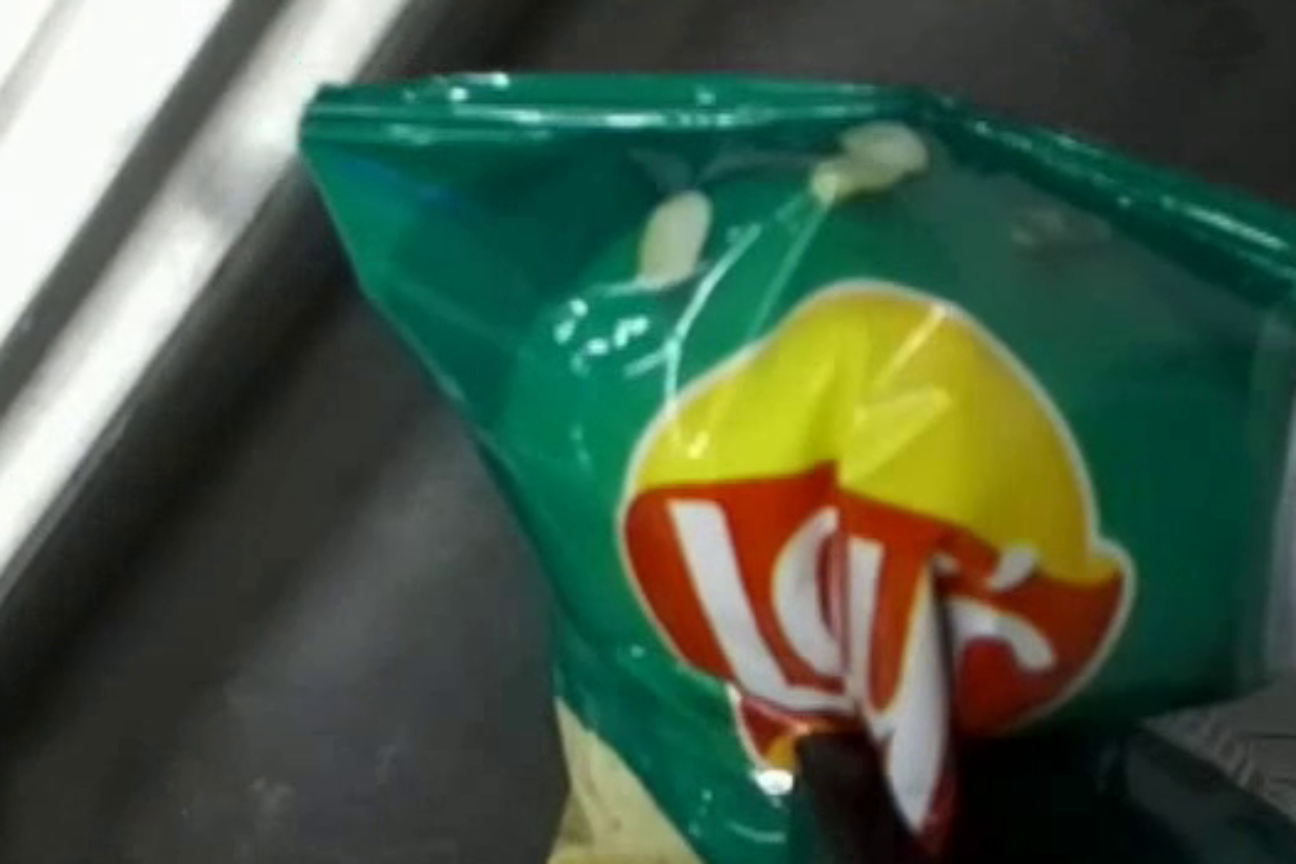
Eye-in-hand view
(1) To turn away from the green packet near (x=993, y=438), should the wrist camera pan left or right?
Solution: Left
(2) Would a gripper starting at the right edge of the image have less or more risk of hitting the green packet near (x=993, y=438) than one at the left edge?
Solution: More
